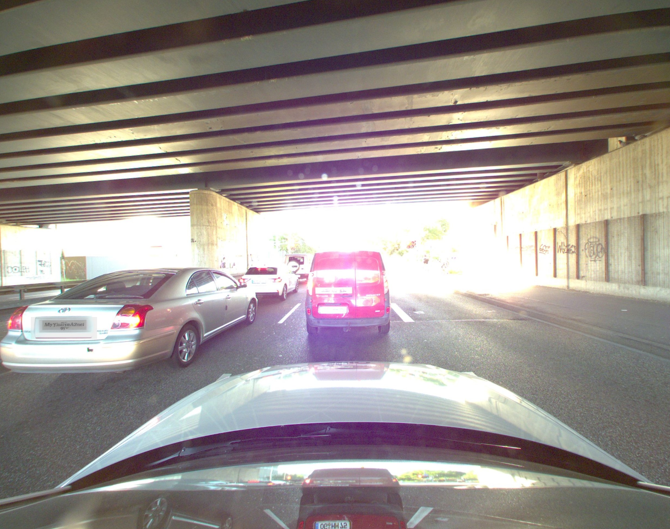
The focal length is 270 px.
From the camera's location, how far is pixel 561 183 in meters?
10.1

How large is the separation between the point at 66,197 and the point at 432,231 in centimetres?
6767

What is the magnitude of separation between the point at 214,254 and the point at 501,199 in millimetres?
15267

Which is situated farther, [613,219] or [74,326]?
[613,219]

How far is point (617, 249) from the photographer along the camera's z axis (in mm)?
7972

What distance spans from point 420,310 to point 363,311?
323cm

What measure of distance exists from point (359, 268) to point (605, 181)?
9.34 metres

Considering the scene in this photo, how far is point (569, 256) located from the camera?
9838 mm

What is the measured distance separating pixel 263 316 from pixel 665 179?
11349mm

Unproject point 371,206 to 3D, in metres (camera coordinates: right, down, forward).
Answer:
(2.62, -4.11, 18.84)

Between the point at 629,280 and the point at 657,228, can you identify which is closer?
the point at 657,228

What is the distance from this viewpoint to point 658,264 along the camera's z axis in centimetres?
689

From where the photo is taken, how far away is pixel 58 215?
786 inches

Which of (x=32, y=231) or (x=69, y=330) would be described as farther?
(x=32, y=231)

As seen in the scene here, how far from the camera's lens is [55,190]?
15182 mm

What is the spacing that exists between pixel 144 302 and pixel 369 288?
3525 millimetres

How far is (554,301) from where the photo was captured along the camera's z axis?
7.67m

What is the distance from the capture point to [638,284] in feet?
24.4

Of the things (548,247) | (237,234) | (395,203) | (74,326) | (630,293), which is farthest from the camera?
(395,203)

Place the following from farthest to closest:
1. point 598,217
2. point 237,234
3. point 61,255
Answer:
1. point 61,255
2. point 237,234
3. point 598,217

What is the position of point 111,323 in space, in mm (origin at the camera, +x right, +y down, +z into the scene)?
(-2589, 670, 3190)

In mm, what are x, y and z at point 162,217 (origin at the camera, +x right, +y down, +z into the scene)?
(-13874, -3760, 21879)

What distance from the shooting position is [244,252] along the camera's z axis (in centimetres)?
1656
